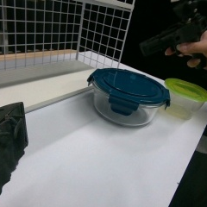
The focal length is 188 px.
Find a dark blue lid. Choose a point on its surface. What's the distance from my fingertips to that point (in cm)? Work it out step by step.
Where the fingertips would meet: pixel (116, 115), depth: about 11.4 cm
Dark blue lid: pixel (128, 88), depth: about 33.8 cm
Ahead = object depth - fingertip depth = 33.8 - 11.4 = 22.4 cm
Right of the fingertips: about 3.9 cm
Down from the fingertips: about -3.5 cm
Distance = sqrt(ahead^2 + right^2 + down^2) = sqrt(22.4^2 + 3.9^2 + (-3.5)^2) = 23.0 cm
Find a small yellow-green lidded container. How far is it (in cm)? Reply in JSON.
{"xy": [185, 88], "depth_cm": 43.5}
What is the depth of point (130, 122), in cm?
34.5
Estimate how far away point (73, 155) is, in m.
0.261
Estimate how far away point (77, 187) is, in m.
0.218
